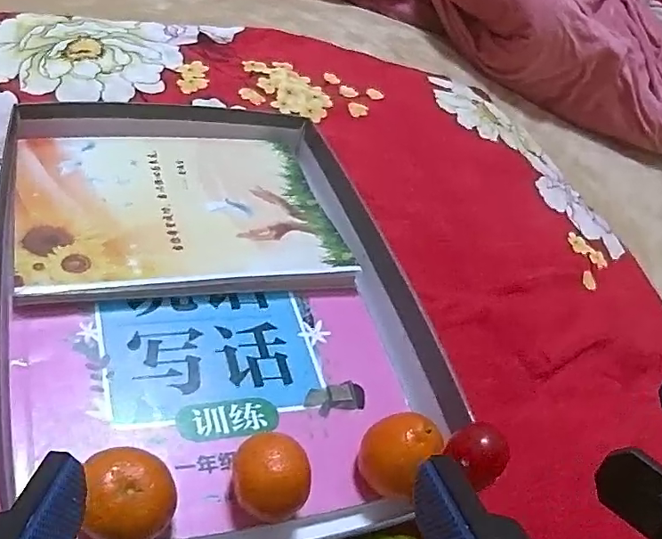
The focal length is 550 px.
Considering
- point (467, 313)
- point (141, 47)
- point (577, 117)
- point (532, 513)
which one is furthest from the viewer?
point (577, 117)

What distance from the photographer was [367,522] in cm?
23.0

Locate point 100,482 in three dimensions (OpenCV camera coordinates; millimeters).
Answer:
(-83, 78, 178)

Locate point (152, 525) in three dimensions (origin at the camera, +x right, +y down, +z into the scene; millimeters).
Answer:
(-65, 95, 181)

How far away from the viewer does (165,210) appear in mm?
324

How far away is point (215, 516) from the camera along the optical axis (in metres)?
0.218

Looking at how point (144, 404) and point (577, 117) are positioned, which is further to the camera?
point (577, 117)

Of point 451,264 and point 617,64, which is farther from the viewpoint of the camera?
point 617,64

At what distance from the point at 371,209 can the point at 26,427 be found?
28.3cm

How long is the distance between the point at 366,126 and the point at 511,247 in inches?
6.34

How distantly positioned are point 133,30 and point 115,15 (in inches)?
3.29

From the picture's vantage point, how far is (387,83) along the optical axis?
1.781 feet

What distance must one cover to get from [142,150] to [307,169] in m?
0.120

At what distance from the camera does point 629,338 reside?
0.413 m

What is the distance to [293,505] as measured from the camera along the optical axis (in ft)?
0.682

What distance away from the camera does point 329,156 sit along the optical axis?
0.397m

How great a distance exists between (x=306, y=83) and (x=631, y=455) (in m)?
0.440

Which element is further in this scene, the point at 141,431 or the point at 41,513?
the point at 141,431

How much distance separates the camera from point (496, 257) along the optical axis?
0.418 meters

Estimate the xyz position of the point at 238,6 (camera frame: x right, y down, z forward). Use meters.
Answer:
(-0.105, -0.329, 0.622)

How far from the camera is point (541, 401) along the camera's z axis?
34.8 cm

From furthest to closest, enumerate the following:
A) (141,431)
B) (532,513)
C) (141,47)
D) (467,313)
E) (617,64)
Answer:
(617,64) → (141,47) → (467,313) → (532,513) → (141,431)

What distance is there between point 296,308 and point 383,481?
117mm
